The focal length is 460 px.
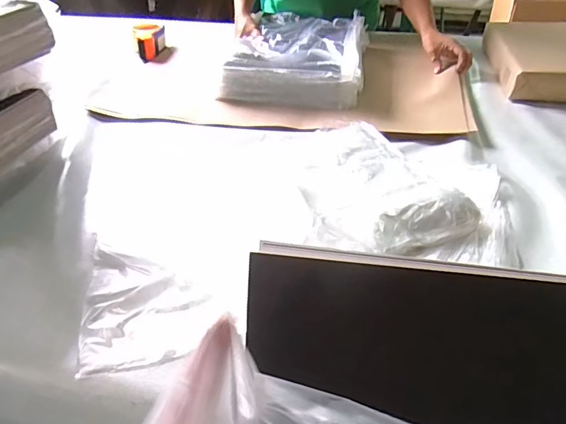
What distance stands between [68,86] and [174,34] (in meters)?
0.389

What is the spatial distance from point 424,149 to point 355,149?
12.1cm

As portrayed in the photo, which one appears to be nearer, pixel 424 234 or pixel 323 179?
pixel 424 234

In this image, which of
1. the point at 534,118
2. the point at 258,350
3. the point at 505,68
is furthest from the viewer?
the point at 505,68

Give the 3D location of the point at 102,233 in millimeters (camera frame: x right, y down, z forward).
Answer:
(-230, 28, 598)

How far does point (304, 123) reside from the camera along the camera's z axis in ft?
2.835

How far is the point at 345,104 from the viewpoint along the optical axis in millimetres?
911

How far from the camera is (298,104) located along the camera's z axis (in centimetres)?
92.9

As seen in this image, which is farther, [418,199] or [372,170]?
[372,170]

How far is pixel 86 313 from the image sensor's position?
50.8 cm

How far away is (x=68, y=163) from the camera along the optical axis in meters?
0.800

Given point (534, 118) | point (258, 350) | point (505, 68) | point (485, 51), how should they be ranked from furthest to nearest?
point (485, 51)
point (505, 68)
point (534, 118)
point (258, 350)

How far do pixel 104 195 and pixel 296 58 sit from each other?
460mm

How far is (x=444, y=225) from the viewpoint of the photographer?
23.23 inches

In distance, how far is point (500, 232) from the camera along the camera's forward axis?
0.595 metres

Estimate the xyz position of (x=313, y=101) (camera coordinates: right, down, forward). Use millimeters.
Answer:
(61, -220, 918)

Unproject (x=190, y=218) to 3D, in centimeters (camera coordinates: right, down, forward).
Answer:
(-11.9, 0.9, 59.5)

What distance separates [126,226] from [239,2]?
75.5 cm

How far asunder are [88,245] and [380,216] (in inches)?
14.74

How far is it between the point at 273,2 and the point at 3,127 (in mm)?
905

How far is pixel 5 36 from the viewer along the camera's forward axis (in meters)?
0.613

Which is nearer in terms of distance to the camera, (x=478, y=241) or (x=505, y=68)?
(x=478, y=241)

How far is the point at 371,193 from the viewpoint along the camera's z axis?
64.2cm
